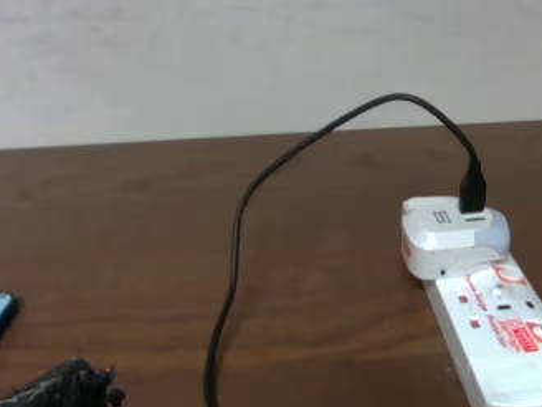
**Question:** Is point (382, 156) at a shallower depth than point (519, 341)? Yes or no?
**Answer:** No.

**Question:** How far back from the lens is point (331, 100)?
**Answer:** 59.9 centimeters.

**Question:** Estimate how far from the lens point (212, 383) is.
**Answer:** 30.8 centimeters.

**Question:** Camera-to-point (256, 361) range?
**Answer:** 31.8 centimeters.

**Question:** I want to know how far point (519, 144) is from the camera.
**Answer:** 54.0 centimeters.

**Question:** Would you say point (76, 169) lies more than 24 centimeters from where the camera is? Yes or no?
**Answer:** Yes.

